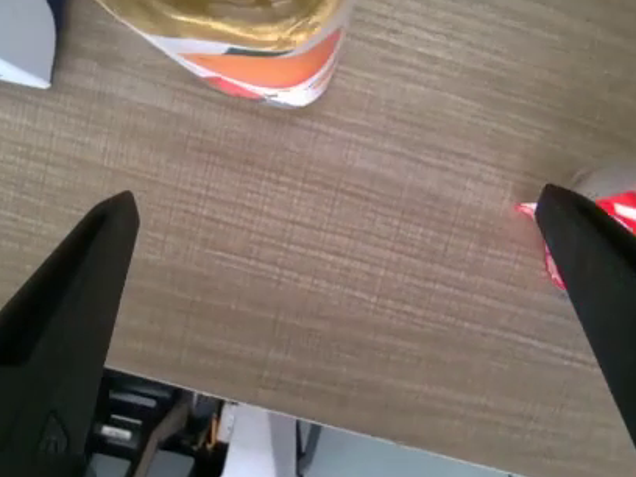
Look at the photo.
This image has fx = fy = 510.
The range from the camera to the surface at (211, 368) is 8.7 inches.
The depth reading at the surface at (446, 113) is 8.4 inches.
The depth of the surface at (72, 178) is 8.3 inches.
